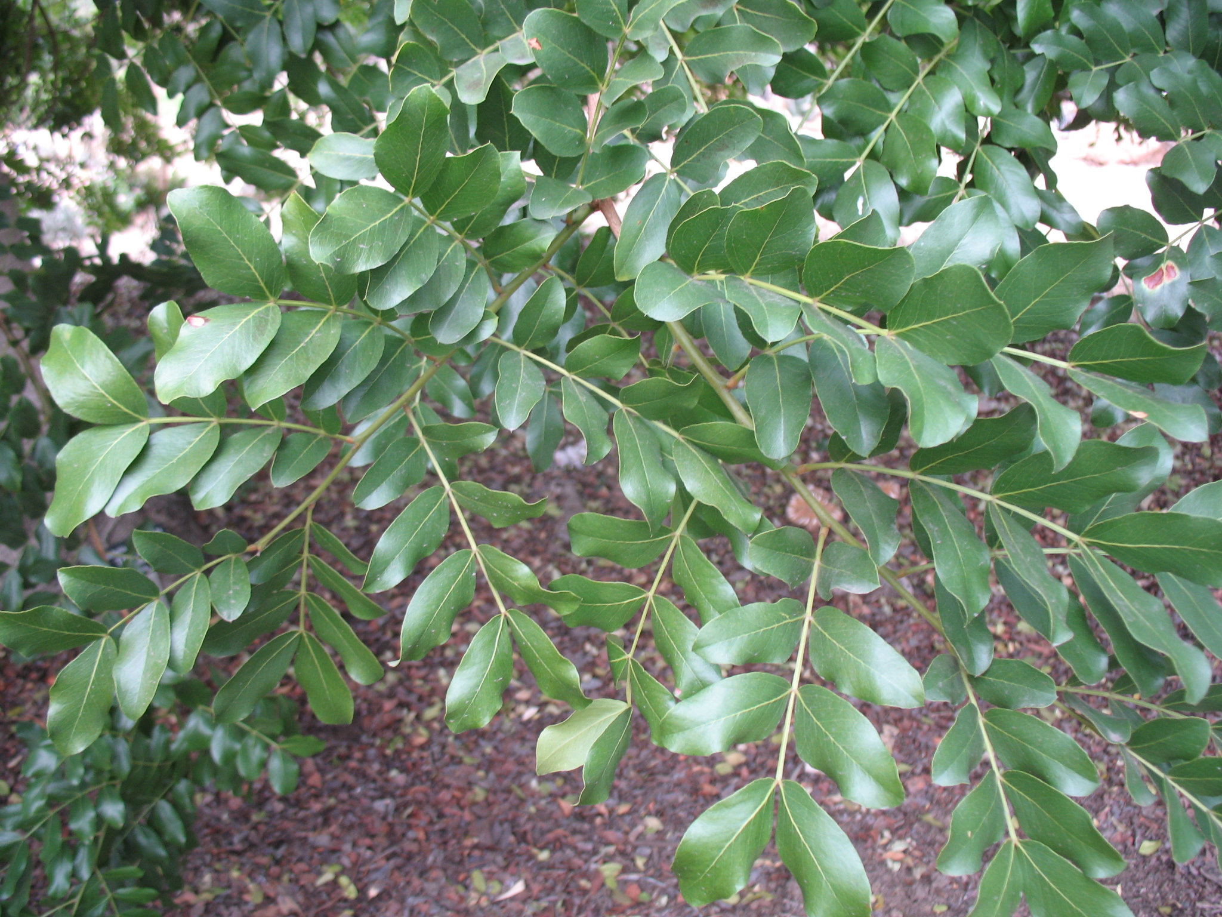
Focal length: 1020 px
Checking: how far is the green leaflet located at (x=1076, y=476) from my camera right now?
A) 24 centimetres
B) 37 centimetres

B)

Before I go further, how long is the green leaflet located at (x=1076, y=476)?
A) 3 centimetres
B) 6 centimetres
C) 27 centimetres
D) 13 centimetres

B)

